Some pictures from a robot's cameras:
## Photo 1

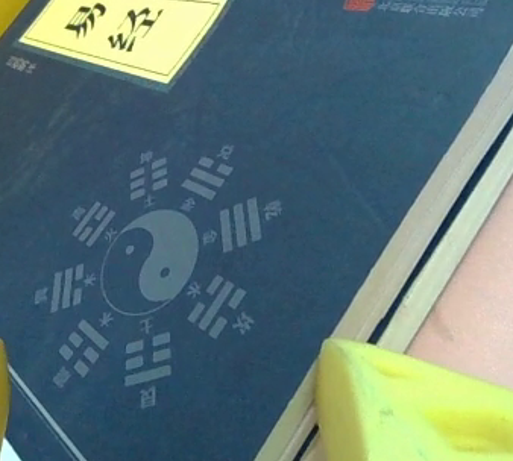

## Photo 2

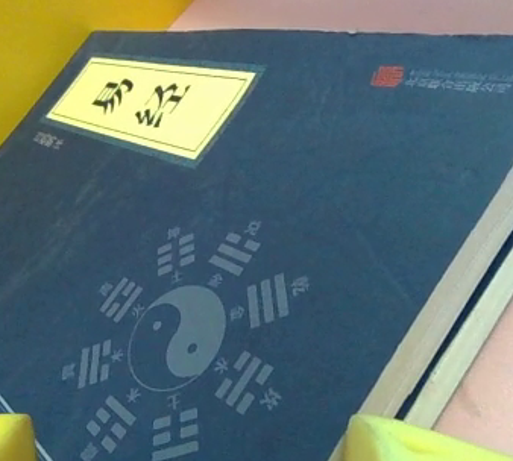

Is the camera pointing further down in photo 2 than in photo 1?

No.

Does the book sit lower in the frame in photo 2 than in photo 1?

Yes.

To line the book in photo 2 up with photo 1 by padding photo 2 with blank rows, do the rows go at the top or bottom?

Bottom.

